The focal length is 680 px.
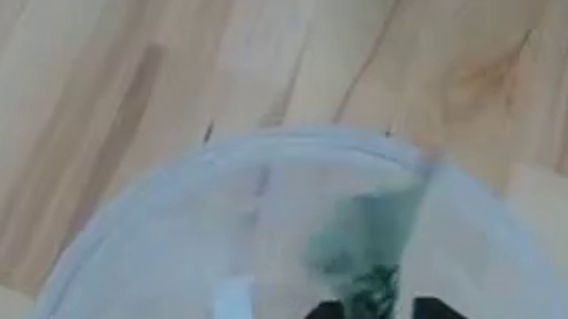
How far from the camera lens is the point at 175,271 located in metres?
0.129

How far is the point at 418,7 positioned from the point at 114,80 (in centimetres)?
11.6

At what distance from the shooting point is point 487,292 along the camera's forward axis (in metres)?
0.140

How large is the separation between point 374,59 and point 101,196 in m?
0.108

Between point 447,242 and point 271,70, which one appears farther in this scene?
point 271,70

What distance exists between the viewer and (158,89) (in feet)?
0.776

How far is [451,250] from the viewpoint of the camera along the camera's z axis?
0.143m

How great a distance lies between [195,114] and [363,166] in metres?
0.104

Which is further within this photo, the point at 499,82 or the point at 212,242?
the point at 499,82

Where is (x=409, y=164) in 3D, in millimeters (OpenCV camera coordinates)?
(26, 1, 140)

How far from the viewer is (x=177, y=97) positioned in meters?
0.236

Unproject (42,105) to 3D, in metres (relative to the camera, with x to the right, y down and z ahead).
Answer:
(-0.080, -0.017, 0.232)

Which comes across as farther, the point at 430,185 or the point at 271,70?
the point at 271,70

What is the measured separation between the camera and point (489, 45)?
10.12 inches

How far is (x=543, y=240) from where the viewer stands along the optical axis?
9.01 inches

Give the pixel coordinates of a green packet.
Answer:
[369,254]

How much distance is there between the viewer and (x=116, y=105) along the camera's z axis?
0.233m

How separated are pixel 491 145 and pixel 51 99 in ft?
0.502
